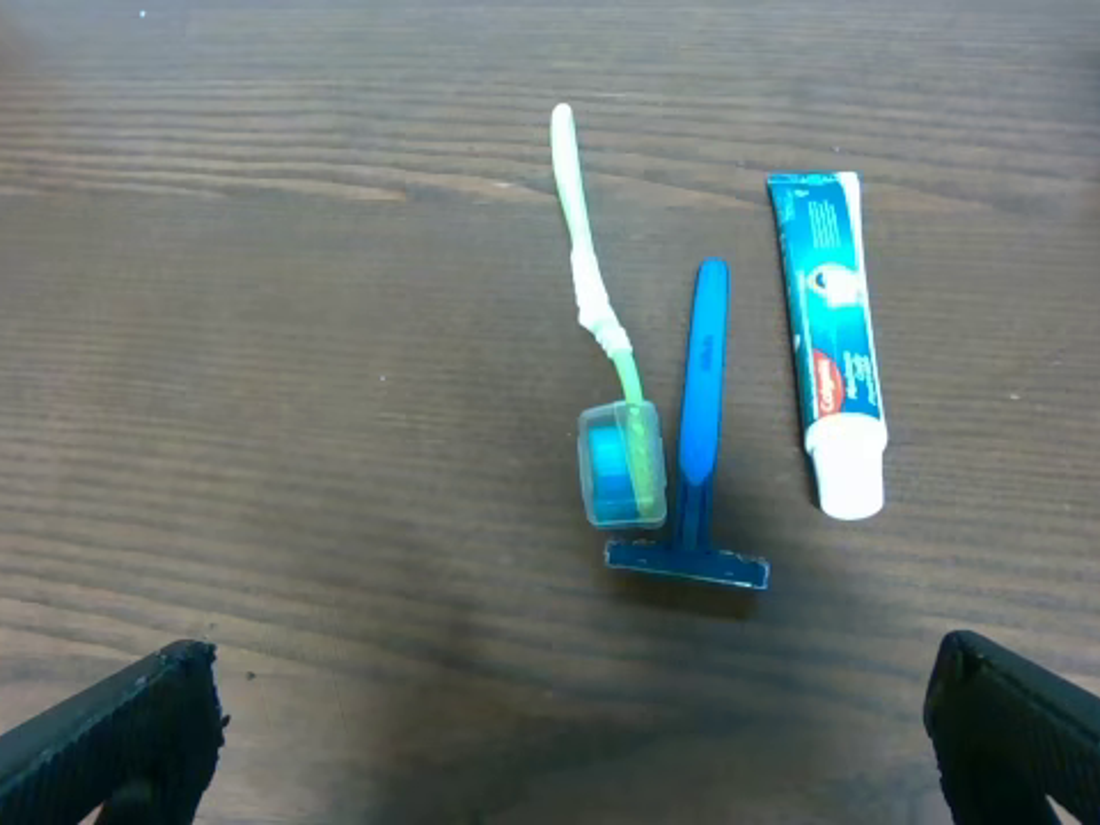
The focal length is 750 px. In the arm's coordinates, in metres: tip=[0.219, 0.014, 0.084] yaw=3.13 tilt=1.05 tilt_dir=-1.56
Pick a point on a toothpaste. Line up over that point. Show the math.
Toothpaste: pixel (826, 321)
Going straight down, the gripper lands at: (566, 786)
Gap right in the image ~ 0.078 m
Gap up in the image ~ 0.124 m
Image right, in the arm's axes = (cos(yaw), sin(yaw)) = (cos(3.13), sin(3.13)) = (-1.000, 0.012)
Image up, in the arm's axes = (-sin(yaw), cos(yaw)) = (-0.012, -1.000)
Move = gap right * image right + gap up * image up = 0.078 * (-1.000, 0.012) + 0.124 * (-0.012, -1.000) = (-0.079, -0.123) m
Goal = tip + move = (0.219, 0.014) + (-0.079, -0.123) = (0.140, -0.109) m
Length of the move = sqrt((-0.079)**2 + (-0.123)**2) = 0.146 m
Lined up before moving (within 0.02 m)? 0.146 >= 0.02, so no
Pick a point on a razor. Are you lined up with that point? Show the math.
Razor: pixel (702, 425)
Going straight down, the gripper lands at: (566, 786)
Gap right in the image ~ 0.040 m
Gap up in the image ~ 0.094 m
Image right, in the arm's axes = (cos(yaw), sin(yaw)) = (cos(3.13), sin(3.13)) = (-1.000, 0.012)
Image up, in the arm's axes = (-sin(yaw), cos(yaw)) = (-0.012, -1.000)
Move = gap right * image right + gap up * image up = 0.040 * (-1.000, 0.012) + 0.094 * (-0.012, -1.000) = (-0.041, -0.094) m
Goal = tip + move = (0.219, 0.014) + (-0.041, -0.094) = (0.178, -0.080) m
Length of the move = sqrt((-0.041)**2 + (-0.094)**2) = 0.103 m
Lined up (within 0.02 m)? 0.103 >= 0.02, so no
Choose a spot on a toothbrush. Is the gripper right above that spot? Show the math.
Toothbrush: pixel (590, 289)
Going straight down, the gripper lands at: (566, 786)
Gap right in the image ~ 0.008 m
Gap up in the image ~ 0.155 m
Image right, in the arm's axes = (cos(yaw), sin(yaw)) = (cos(3.13), sin(3.13)) = (-1.000, 0.012)
Image up, in the arm's axes = (-sin(yaw), cos(yaw)) = (-0.012, -1.000)
Move = gap right * image right + gap up * image up = 0.008 * (-1.000, 0.012) + 0.155 * (-0.012, -1.000) = (-0.010, -0.155) m
Goal = tip + move = (0.219, 0.014) + (-0.010, -0.155) = (0.209, -0.141) m
Length of the move = sqrt((-0.010)**2 + (-0.155)**2) = 0.155 m
Lined up (within 0.02 m)? 0.155 >= 0.02, so no
